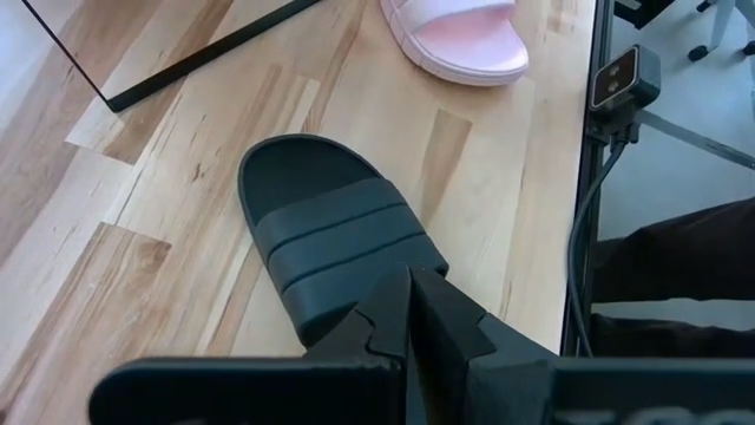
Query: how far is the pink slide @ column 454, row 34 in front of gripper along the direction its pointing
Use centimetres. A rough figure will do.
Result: approx. 26 cm
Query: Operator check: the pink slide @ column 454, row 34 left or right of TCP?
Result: right
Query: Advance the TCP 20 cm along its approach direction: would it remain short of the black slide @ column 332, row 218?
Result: no
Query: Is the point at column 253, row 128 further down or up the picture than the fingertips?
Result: up
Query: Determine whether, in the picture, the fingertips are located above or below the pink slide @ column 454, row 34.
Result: below
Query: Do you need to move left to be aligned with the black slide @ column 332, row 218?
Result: yes
